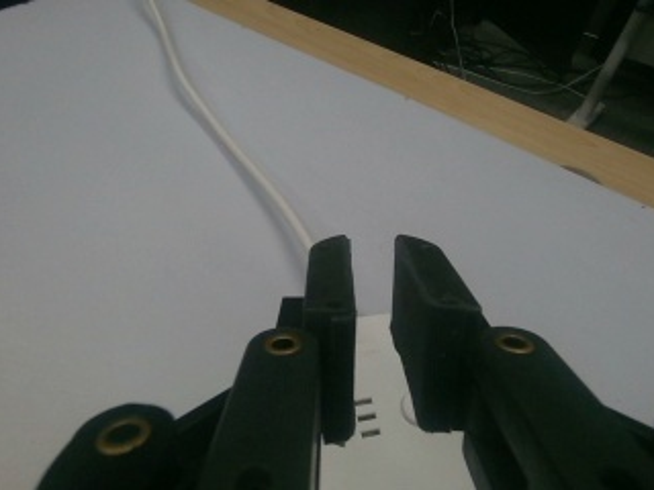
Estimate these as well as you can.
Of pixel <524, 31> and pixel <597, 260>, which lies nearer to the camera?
pixel <597, 260>
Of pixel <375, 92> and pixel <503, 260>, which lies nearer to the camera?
pixel <503, 260>
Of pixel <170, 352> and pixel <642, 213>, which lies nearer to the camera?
pixel <170, 352>
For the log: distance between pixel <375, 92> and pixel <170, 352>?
27.8 cm
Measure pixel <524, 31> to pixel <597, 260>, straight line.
168.5 cm
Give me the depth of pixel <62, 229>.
26.7 cm
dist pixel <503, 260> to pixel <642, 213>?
12.0 cm
